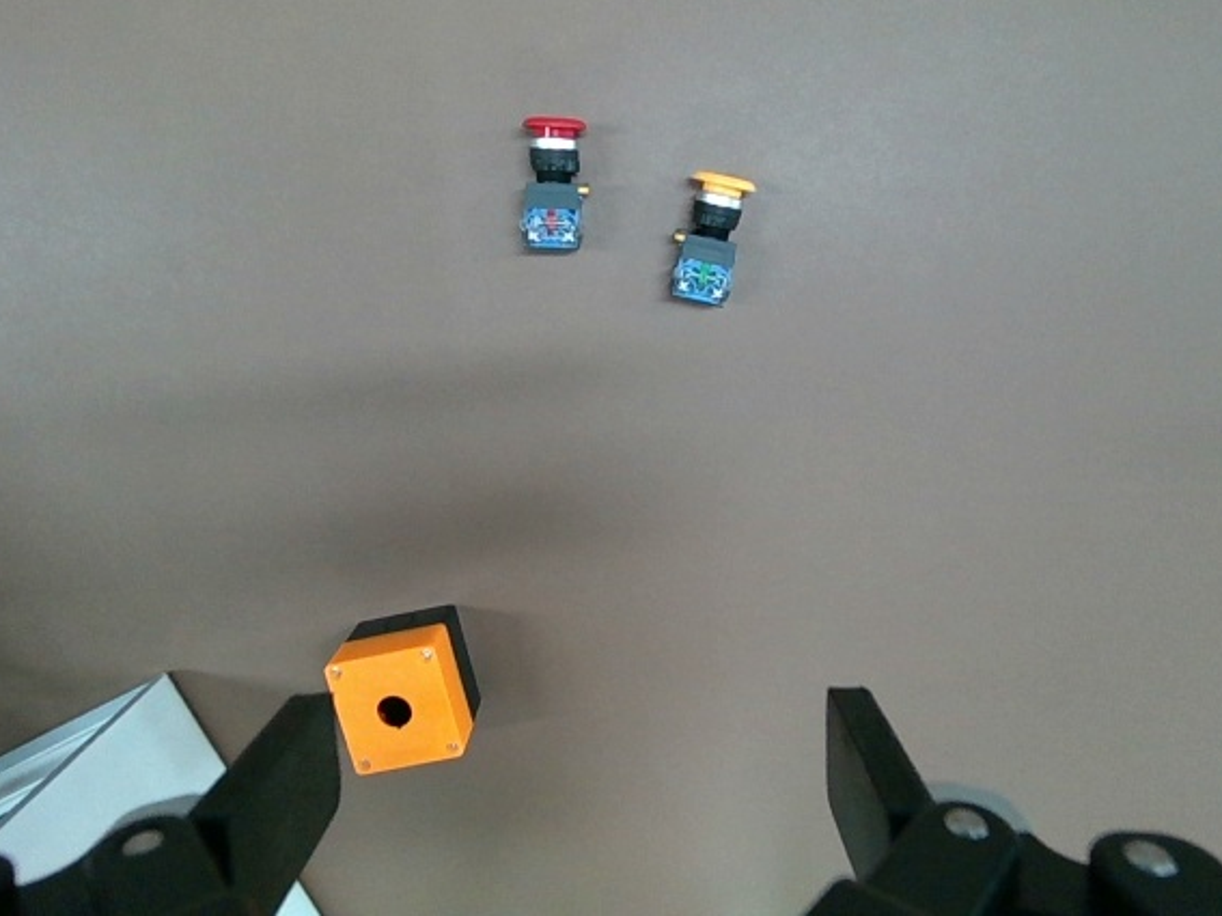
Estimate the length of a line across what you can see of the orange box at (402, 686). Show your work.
Actual span ≈ 9.4 cm
Edges: (385, 618), (421, 761)
Span in pixels = sqrt((421 - 385)^2 + (761 - 618)^2) = 147 px
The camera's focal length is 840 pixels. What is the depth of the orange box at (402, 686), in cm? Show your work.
Depth = focal length * actual span / span in pixels = 840 * 9.4 / 147 = 53.7 cm
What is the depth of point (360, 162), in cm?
52.1
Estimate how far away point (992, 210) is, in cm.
52.4
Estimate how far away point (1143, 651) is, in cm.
57.9
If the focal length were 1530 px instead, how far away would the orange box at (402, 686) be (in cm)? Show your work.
Depth = focal length * actual span / span in pixels = 1530 * 9.4 / 147 = 97.8 cm
